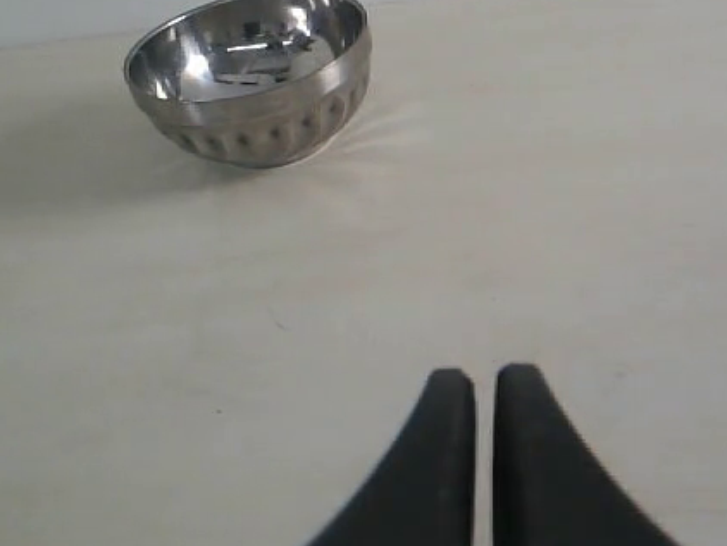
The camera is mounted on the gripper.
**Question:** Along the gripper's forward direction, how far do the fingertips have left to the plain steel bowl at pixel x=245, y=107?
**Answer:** Around 0.314 metres forward.

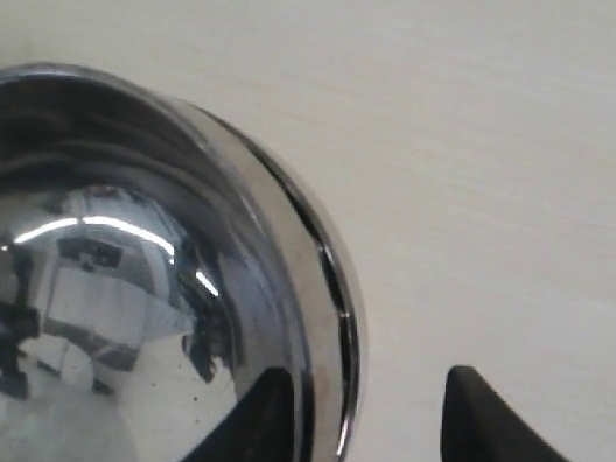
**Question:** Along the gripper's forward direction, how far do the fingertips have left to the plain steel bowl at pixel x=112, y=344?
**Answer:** Around 0.040 metres forward.

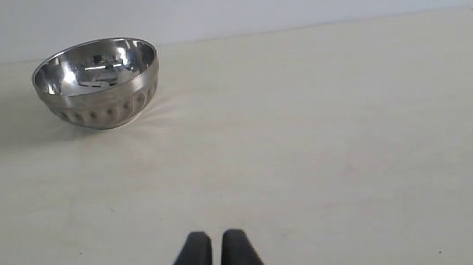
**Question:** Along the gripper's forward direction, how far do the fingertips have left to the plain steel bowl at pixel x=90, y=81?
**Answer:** Around 0.403 metres forward.

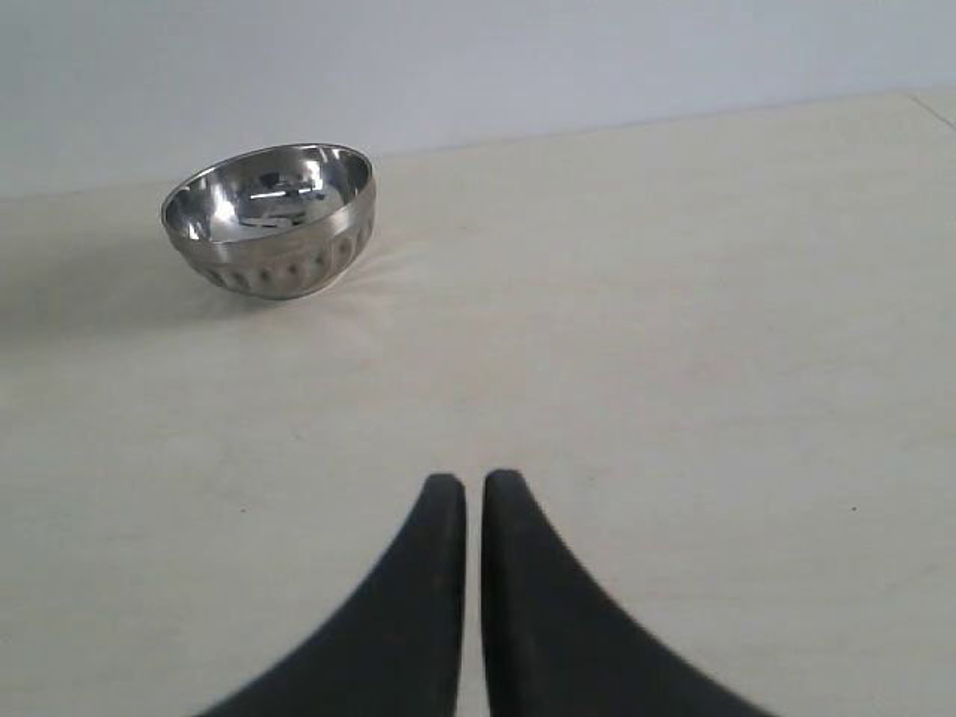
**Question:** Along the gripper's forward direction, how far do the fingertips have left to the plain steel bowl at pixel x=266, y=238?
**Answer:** Around 0.314 metres forward.

